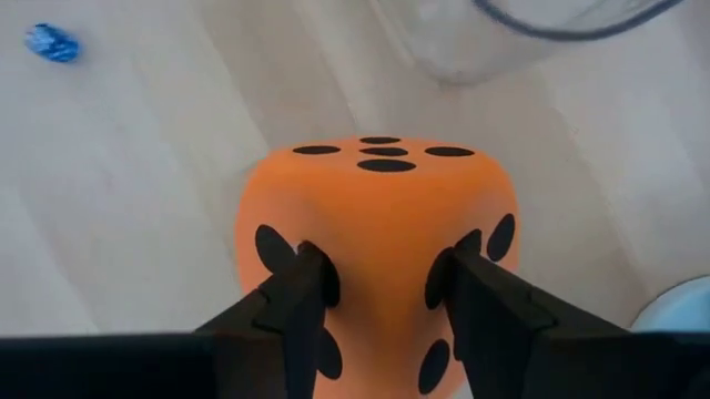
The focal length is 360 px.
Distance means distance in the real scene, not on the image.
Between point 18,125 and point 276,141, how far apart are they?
0.484 feet

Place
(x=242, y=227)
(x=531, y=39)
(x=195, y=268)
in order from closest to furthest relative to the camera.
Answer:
(x=242, y=227) → (x=531, y=39) → (x=195, y=268)

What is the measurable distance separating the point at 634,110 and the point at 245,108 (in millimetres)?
199

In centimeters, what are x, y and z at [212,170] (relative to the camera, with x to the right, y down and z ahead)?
(-7.7, -1.5, 19.5)

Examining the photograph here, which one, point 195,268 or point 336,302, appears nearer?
point 336,302

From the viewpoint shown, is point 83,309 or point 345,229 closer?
point 345,229

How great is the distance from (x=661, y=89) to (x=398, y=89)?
130 millimetres

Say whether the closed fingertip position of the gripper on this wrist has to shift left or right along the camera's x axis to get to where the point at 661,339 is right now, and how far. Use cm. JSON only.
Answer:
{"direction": "right", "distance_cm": 2.2}

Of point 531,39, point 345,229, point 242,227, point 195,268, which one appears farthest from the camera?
point 195,268

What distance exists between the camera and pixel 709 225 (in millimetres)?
181

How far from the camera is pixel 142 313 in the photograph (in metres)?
0.20

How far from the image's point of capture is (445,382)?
0.359ft

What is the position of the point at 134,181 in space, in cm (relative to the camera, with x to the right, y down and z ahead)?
(-12.2, -0.9, 19.9)

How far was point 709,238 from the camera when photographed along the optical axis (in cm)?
18.2

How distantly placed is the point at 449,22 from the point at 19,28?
0.23 meters

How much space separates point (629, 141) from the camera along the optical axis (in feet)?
0.59

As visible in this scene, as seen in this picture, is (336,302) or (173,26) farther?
(173,26)

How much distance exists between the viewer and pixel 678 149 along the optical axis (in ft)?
0.59

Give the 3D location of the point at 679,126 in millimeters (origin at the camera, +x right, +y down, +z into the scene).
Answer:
(163, -35, 178)

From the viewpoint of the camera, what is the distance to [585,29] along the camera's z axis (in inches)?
6.97

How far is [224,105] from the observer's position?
19.2cm

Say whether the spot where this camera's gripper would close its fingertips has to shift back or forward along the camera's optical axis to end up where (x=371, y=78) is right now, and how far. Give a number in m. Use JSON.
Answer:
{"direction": "forward", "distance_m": 0.077}

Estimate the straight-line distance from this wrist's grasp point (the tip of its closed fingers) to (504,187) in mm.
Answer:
45

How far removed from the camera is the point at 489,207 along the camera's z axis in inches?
4.40

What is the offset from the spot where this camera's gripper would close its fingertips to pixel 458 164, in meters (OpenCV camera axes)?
(0.022, -0.029, 0.002)

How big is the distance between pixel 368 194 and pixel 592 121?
0.15 metres

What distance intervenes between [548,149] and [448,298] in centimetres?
12.6
